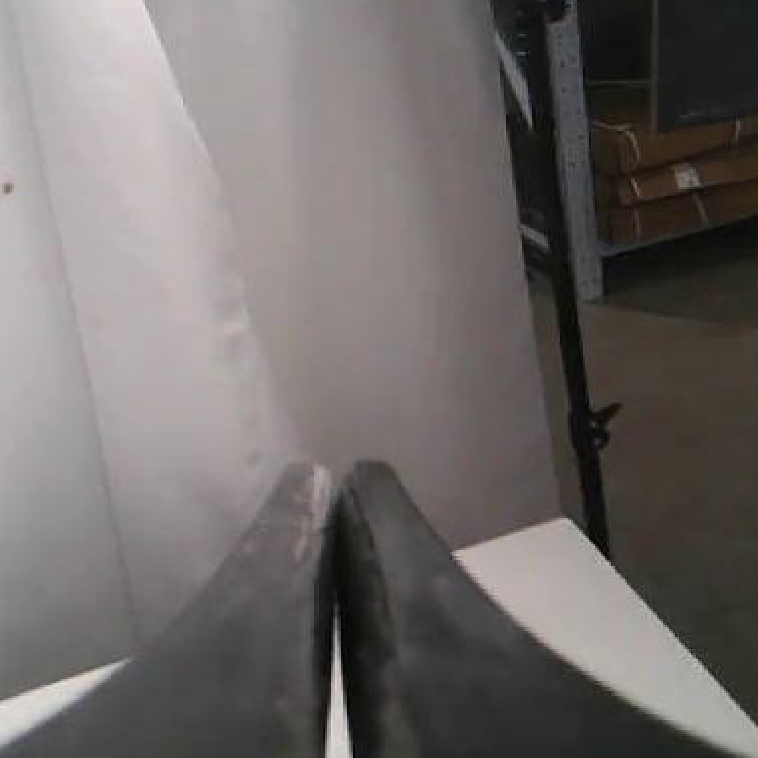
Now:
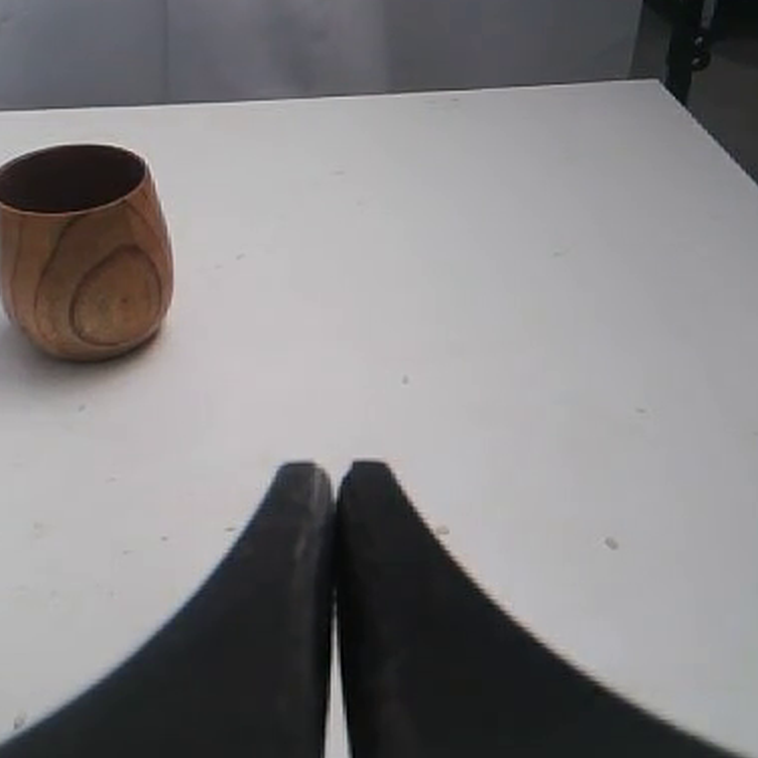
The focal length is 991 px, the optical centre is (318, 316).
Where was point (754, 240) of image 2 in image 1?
[703, 736]
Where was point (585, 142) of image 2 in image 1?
[526, 628]
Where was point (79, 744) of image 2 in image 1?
on the gripper
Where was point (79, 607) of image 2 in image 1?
out of view
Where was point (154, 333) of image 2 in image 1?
out of view
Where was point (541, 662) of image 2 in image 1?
on the gripper
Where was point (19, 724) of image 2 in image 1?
out of view
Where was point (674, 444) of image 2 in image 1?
out of view
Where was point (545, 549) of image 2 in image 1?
out of view
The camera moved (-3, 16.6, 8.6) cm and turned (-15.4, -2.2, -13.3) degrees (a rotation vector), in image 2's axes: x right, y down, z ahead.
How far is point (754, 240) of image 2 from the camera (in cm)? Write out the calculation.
Same point in image 1: (703, 736)
Lens distortion: small
Corrected for the turn = (703, 736) rotated by (15.4, 2.2, 13.3) degrees = (643, 527)
Shift in y = 527 − 240 = 287 px
Pixels from centre = 527 − 316 = 211 px
Depth = (focal length × move down − pixels from centre × move ahead) ÷ shift = (991 × 16.6 − 211 × 8.6) ÷ 287 = (16450.6 − 1814.6) ÷ 287 = 14636 ÷ 287 = 51.0 cm
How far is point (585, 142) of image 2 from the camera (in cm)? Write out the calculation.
Same point in image 1: (526, 628)
Lens distortion: small
Corrected for the turn = (526, 628) rotated by (15.4, 2.2, 13.3) degrees = (510, 397)
Shift in y = 397 − 142 = 255 px
Pixels from centre = 397 − 316 = 81 px
Depth = (focal length × move down − pixels from centre × move ahead) ÷ shift = (991 × 16.6 − 81 × 8.6) ÷ 255 = (16450.6 − 696.6) ÷ 255 = 15754 ÷ 255 = 61.8 cm
